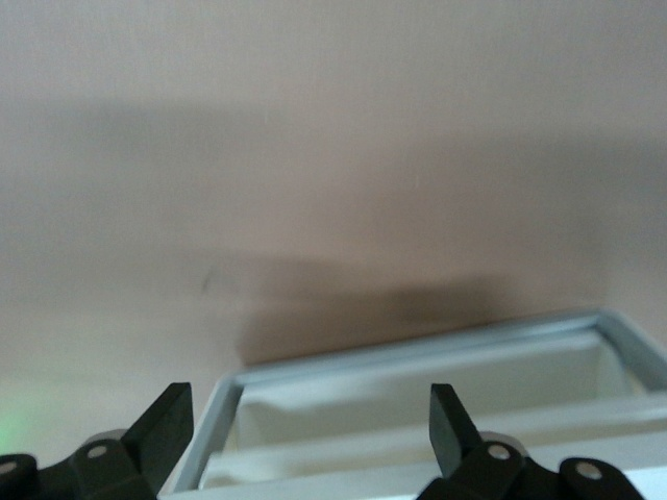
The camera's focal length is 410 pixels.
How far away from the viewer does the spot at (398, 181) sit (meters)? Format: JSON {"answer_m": 0.244}
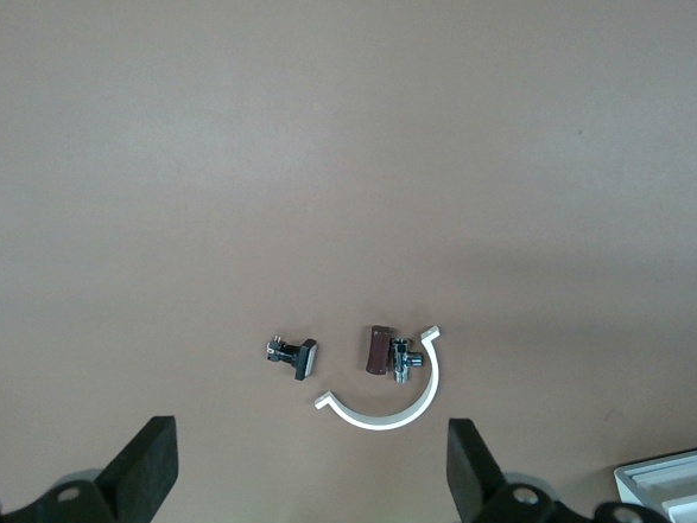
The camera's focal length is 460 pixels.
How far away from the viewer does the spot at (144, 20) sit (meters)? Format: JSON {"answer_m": 0.581}
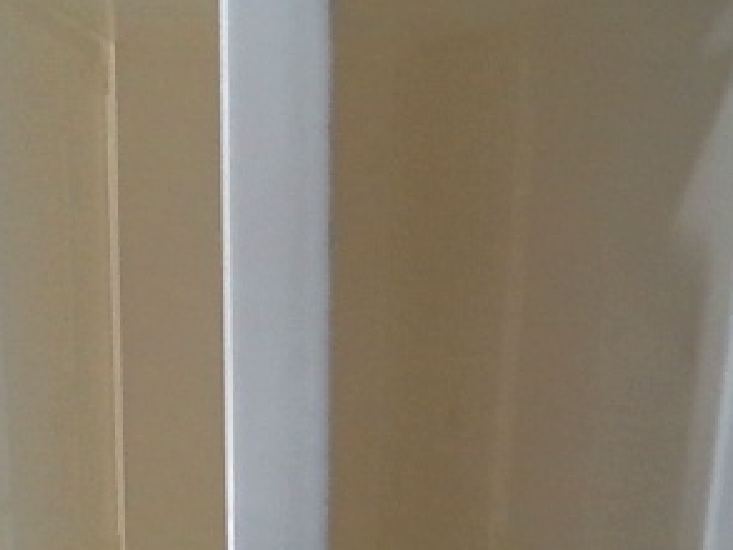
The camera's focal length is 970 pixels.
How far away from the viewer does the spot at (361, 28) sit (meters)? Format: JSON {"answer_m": 0.282}
